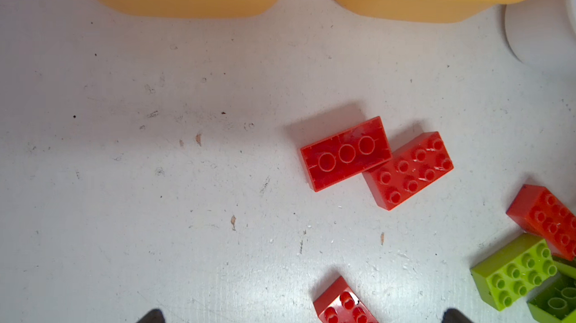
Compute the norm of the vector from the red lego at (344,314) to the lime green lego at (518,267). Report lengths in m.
0.155 meters
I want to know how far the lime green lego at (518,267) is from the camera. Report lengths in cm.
24.0 centimeters
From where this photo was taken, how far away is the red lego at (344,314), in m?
0.216 meters
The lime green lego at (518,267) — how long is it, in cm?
6.8 centimeters
